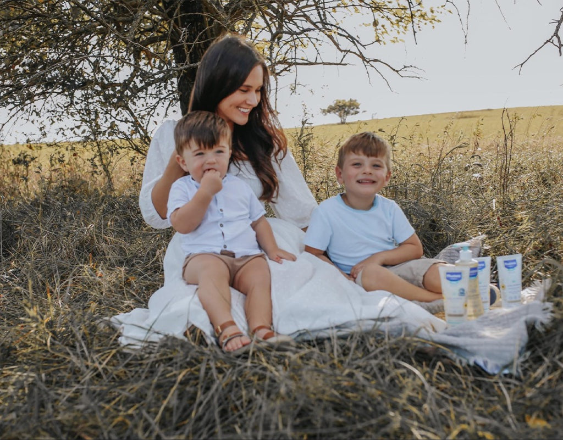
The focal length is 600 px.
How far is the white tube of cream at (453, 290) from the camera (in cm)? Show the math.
Endpoints: (452, 264), (459, 323)
Physical size ≈ 24.1 cm
Apparent size = sqrt((459 - 452)^2 + (323 - 264)^2) = 59 px
Depth = focal length * physical size / apparent size = 600 * 24.1 / 59 = 245.1 cm
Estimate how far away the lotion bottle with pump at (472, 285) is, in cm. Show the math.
Endpoints: (461, 243), (478, 317)
Physical size ≈ 31.8 cm
Apparent size = sqrt((478 - 461)^2 + (317 - 243)^2) = 76 px
Depth = focal length * physical size / apparent size = 600 * 31.8 / 76 = 251.1 cm
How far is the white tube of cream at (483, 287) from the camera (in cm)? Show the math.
Endpoints: (482, 257), (488, 310)
Physical size ≈ 23.6 cm
Apparent size = sqrt((488 - 482)^2 + (310 - 257)^2) = 53 px
Depth = focal length * physical size / apparent size = 600 * 23.6 / 53 = 267.2 cm
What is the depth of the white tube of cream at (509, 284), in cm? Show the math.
Endpoints: (508, 255), (514, 306)
Physical size ≈ 22.1 cm
Apparent size = sqrt((514 - 508)^2 + (306 - 255)^2) = 51 px
Depth = focal length * physical size / apparent size = 600 * 22.1 / 51 = 260.0 cm
